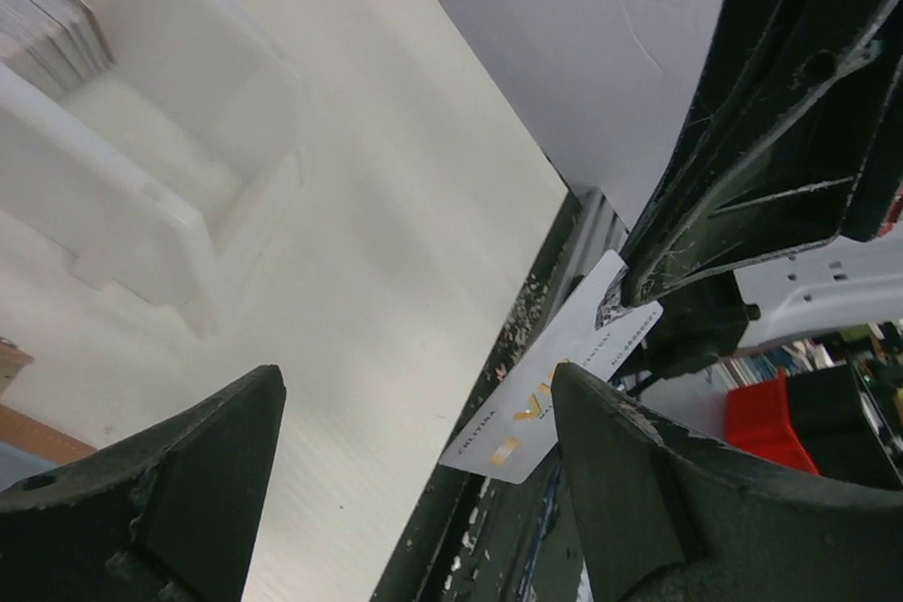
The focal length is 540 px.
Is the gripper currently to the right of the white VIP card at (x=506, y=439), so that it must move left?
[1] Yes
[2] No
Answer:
2
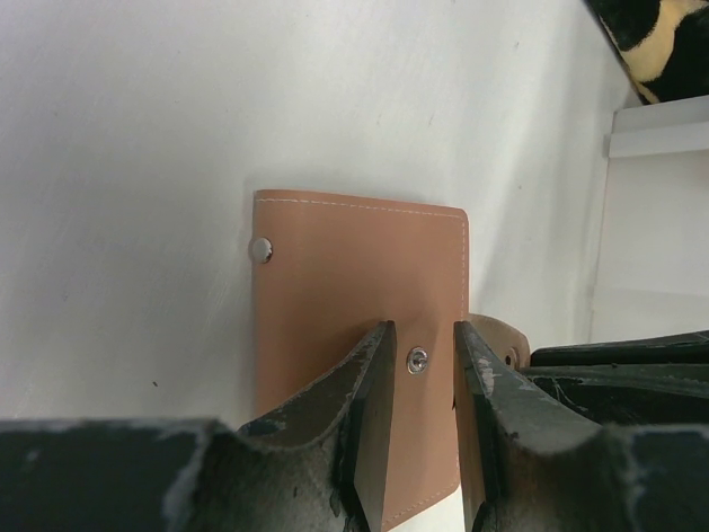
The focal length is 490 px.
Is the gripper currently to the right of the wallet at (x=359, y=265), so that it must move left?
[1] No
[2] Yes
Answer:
2
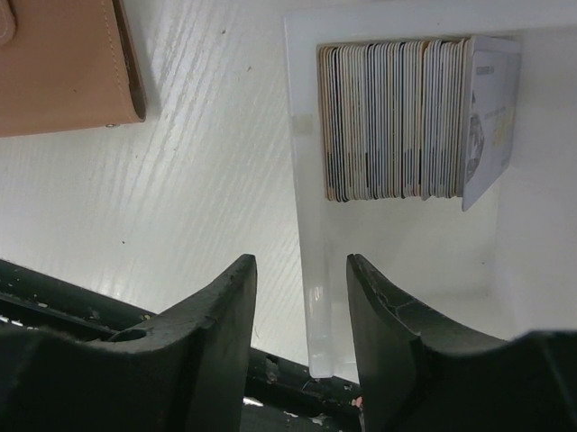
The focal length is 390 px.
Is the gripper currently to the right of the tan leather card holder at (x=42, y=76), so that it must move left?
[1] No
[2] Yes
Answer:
2
